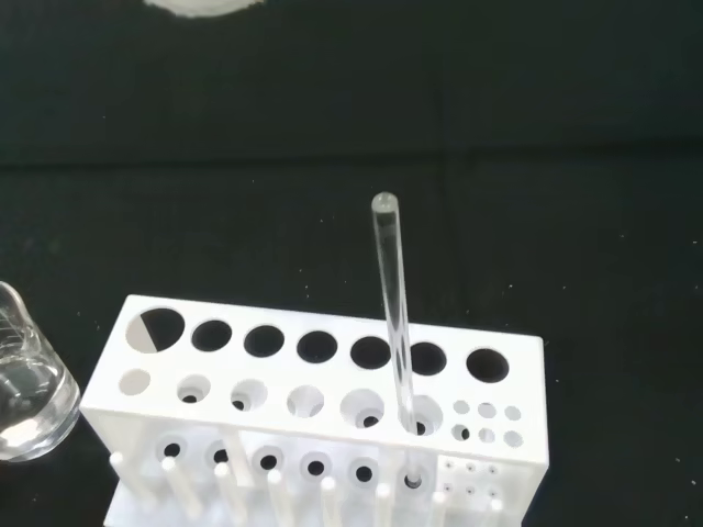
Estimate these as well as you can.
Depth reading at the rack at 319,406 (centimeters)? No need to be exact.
34 cm
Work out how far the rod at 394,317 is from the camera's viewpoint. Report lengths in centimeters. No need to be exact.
24 cm
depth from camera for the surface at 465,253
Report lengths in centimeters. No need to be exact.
50 cm
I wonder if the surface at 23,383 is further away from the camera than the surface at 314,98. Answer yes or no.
No
